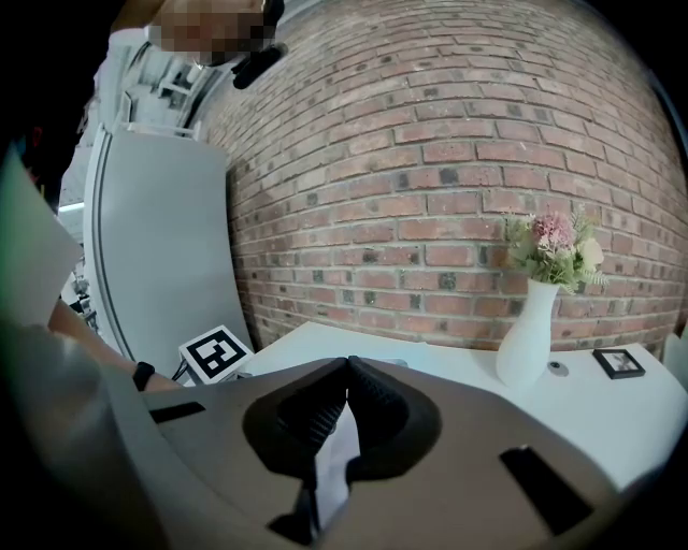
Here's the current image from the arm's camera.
**Question:** Please report the distance between the lens and point (289,353).
**Answer:** About 41.2 cm.

**Question:** How far off is point (330,285) from whoever took this picture?
**Answer:** Estimated at 50.6 cm.

**Question:** Judging from the image, how far is point (403,192) from point (291,263)?
**Answer:** Best guess: 42.5 cm.

**Question:** Would point (291,263) be more than 100 cm from the camera in this shot?
**Answer:** no

**Question:** Depth estimate for point (441,336), please.
**Answer:** About 38.2 cm.

